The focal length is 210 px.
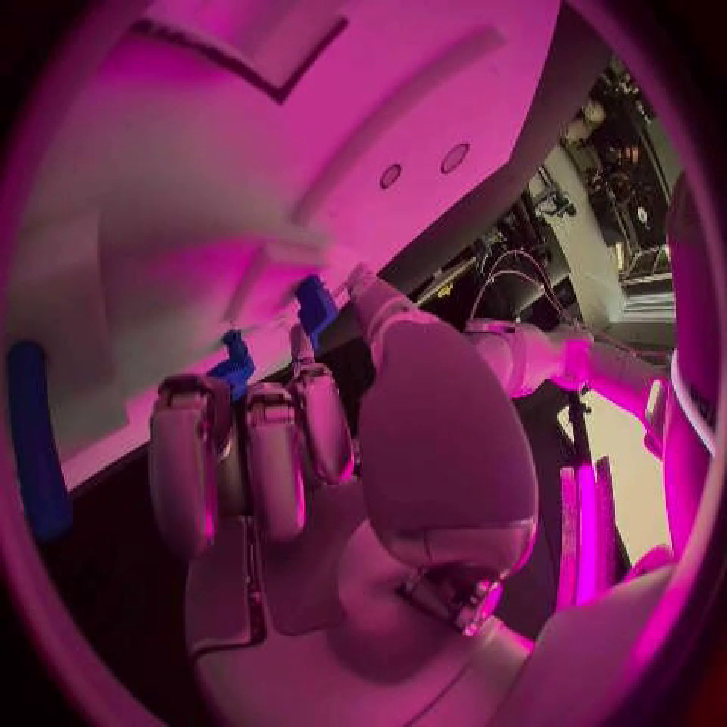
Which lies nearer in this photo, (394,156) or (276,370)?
(394,156)

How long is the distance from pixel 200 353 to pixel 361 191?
0.412 feet

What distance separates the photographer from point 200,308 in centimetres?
8.2

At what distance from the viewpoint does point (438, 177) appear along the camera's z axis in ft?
0.346

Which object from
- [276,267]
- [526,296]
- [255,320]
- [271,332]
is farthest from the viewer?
[526,296]

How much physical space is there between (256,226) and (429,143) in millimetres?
84

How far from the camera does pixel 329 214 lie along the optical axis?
0.084 metres

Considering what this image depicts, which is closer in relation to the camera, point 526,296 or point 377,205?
point 377,205

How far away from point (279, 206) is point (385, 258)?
14.3cm

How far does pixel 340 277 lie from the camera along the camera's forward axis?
0.157 m

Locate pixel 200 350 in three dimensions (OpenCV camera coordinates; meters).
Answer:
(-0.103, -0.007, 0.109)

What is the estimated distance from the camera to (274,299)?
11.7 centimetres

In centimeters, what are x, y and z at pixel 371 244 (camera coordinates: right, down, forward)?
(1.0, -7.2, 14.3)

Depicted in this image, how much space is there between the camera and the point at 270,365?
26.3 cm

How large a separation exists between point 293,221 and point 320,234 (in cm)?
1.8

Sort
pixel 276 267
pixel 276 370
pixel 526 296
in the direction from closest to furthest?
pixel 276 267
pixel 276 370
pixel 526 296

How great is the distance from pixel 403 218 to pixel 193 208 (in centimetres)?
13.4

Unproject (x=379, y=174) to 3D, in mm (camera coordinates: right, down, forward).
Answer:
(9, -68, 77)

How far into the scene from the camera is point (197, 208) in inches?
1.74

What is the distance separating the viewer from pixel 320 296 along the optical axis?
0.382 ft

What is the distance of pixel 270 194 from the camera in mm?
61

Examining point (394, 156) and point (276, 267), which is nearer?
point (394, 156)

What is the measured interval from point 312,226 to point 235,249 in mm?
36
